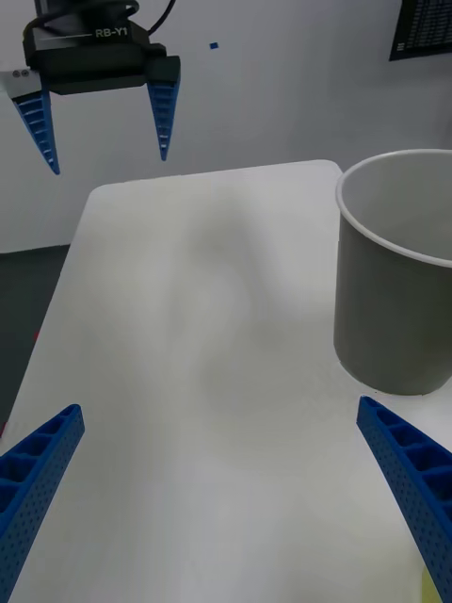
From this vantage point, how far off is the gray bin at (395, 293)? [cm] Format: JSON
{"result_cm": 33.2}
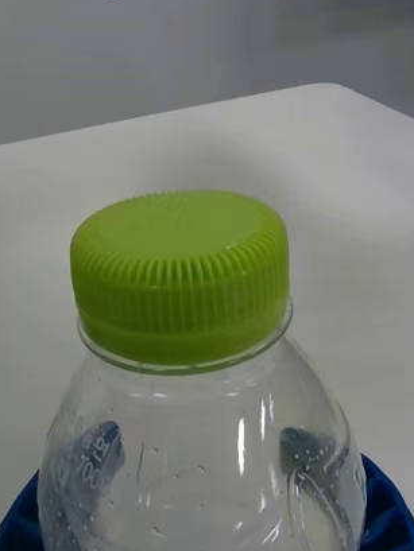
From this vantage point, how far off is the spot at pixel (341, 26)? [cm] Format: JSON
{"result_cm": 171.5}
